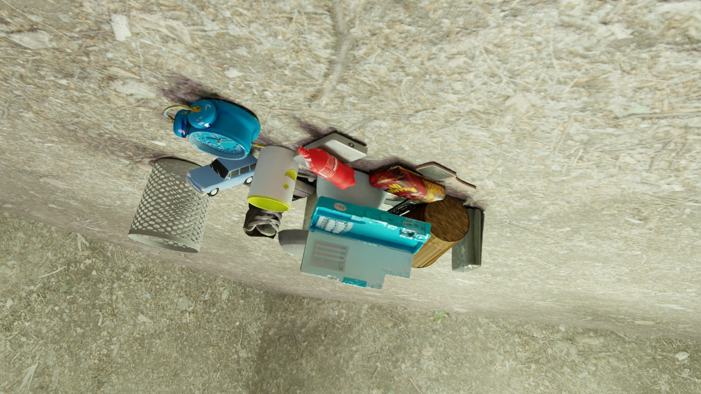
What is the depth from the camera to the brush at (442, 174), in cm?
93.0
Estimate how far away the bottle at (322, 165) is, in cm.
87.4
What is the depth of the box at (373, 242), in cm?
99.9
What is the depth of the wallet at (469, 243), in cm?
109.3
